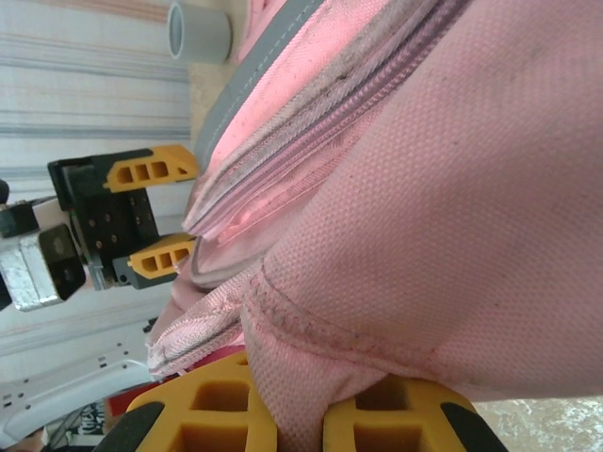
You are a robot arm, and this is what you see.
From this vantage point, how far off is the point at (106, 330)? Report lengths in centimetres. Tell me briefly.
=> Looks like 80.6 cm.
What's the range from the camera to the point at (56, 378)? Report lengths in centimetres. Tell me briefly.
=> Maybe 46.8 cm.
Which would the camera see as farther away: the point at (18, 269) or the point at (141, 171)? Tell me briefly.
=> The more distant is the point at (141, 171).
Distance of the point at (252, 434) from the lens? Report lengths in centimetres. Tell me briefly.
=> The camera is 5.5 cm from the point at (252, 434).
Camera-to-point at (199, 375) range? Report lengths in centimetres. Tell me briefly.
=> 7.2 cm or so.
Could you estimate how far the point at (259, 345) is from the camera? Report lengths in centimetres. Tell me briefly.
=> The point at (259, 345) sits about 6.1 cm away.
